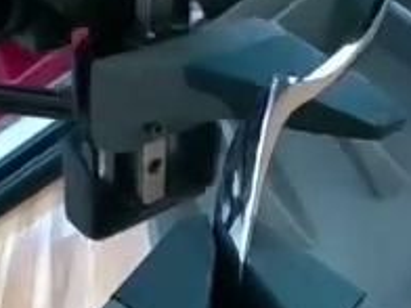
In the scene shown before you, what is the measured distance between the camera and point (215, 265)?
85 millimetres

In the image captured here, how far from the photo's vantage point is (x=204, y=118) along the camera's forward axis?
17.7cm

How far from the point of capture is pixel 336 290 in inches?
3.06

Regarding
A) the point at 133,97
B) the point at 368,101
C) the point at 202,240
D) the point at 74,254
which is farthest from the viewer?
the point at 74,254

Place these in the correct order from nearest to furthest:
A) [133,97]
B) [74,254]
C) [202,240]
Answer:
1. [202,240]
2. [133,97]
3. [74,254]

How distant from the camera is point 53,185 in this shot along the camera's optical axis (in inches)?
23.51

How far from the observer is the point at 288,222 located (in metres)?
0.379

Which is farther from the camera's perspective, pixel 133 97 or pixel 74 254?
pixel 74 254

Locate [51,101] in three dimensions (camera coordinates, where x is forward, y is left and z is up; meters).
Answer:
(0.576, 0.134, 0.045)

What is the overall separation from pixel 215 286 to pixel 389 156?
0.993 ft

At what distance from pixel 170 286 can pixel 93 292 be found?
0.383m

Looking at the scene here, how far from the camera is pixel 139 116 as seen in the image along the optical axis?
18.2 cm

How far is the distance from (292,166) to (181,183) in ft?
0.622

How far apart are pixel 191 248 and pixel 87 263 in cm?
40.1

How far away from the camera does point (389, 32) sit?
44.0 cm

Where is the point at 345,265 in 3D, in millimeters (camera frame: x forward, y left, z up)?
(336, -67, -54)

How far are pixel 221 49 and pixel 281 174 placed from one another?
23.5 cm

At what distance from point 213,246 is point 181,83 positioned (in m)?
0.091

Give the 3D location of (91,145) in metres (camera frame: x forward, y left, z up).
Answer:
(0.199, 0.034, 0.003)

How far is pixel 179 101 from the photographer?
17.8 cm

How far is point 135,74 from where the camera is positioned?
0.575 ft
